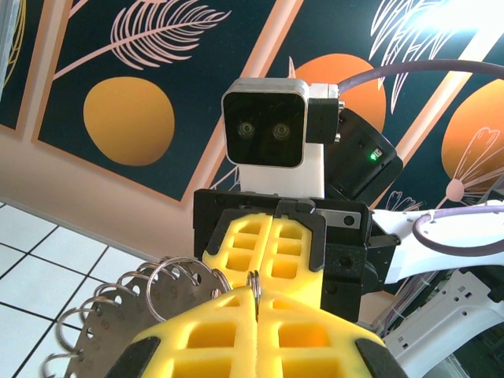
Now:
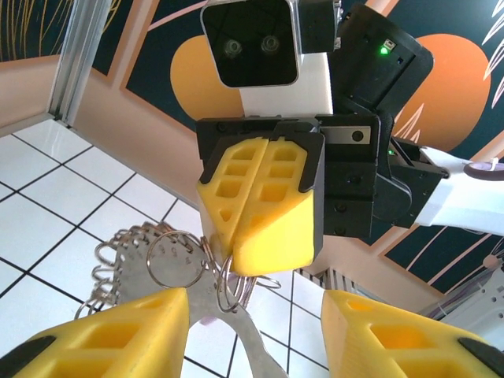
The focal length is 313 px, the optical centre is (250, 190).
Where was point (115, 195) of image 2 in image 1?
[32, 253]
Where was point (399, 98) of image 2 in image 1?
moved
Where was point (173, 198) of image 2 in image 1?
[104, 246]
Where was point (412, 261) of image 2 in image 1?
hidden
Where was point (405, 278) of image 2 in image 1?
hidden
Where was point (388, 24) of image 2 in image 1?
moved
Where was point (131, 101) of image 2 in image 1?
[46, 152]
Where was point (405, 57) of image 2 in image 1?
moved
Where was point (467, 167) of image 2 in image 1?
moved
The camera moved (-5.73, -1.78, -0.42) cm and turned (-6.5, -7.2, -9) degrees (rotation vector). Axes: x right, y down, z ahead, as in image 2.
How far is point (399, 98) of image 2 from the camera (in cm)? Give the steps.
In image 1: it moved, so can't triangulate
Depth ≈ 22.2 cm
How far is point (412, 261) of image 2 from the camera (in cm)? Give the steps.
In image 1: hidden, so can't triangulate
Depth ≈ 74.1 cm
